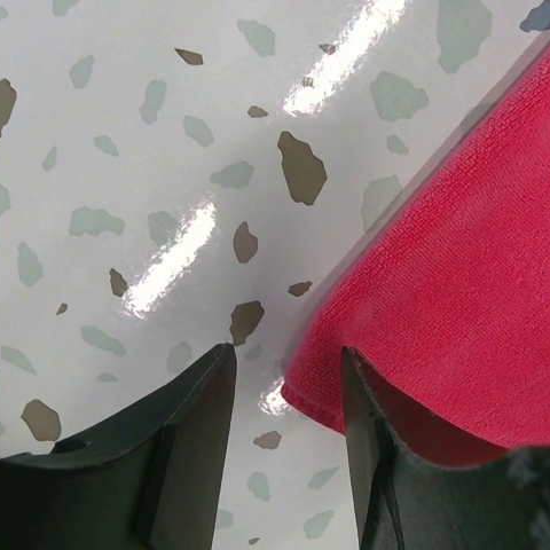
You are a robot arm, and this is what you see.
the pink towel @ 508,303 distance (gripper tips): 8.4 cm.
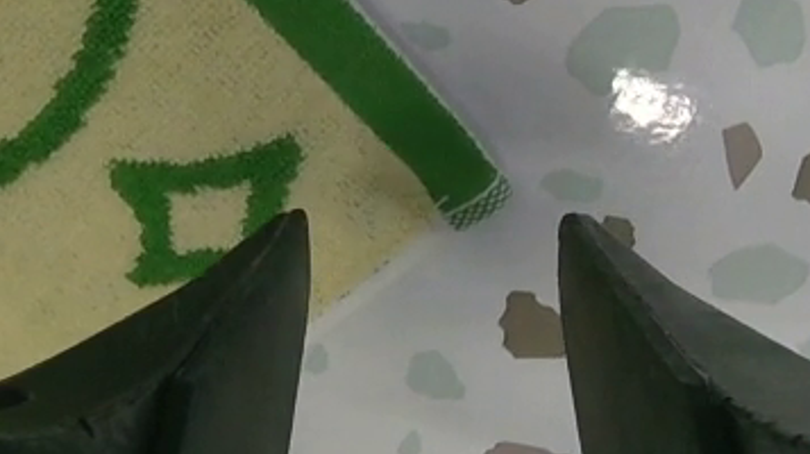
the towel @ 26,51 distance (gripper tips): 8.2 cm.
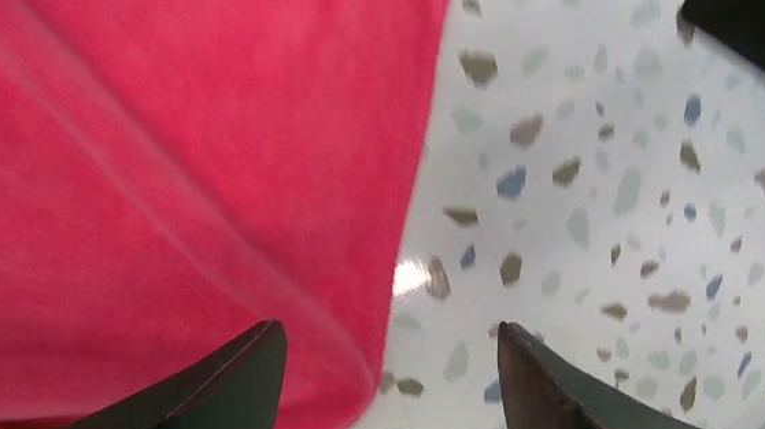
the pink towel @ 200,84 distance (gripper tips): 13.0 cm.
